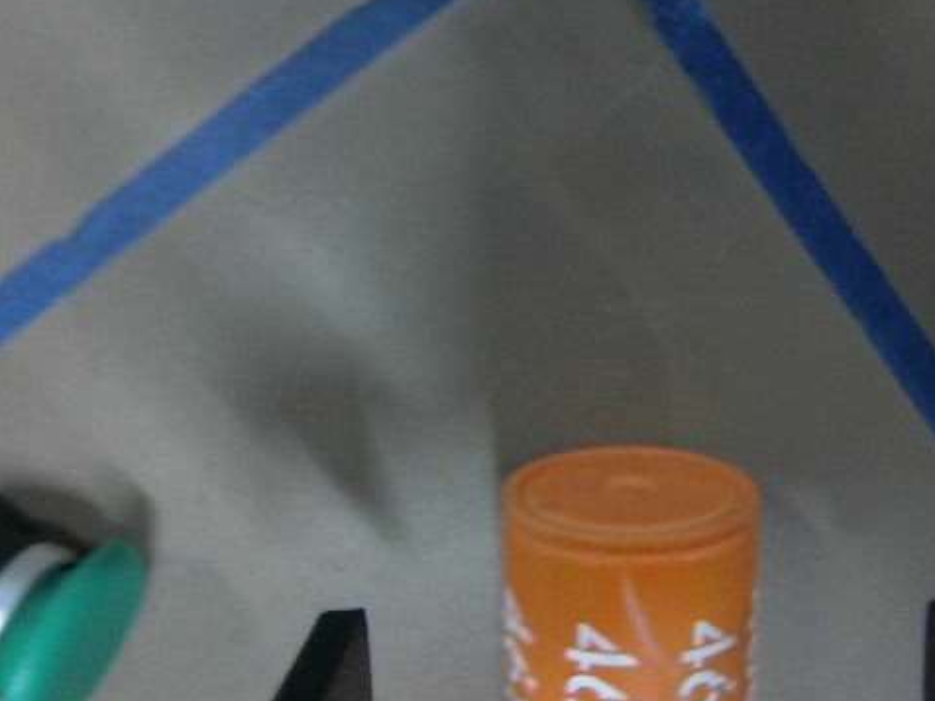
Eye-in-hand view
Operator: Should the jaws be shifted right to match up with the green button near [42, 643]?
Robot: No.
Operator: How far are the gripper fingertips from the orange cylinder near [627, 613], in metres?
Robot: I estimate 0.009 m.
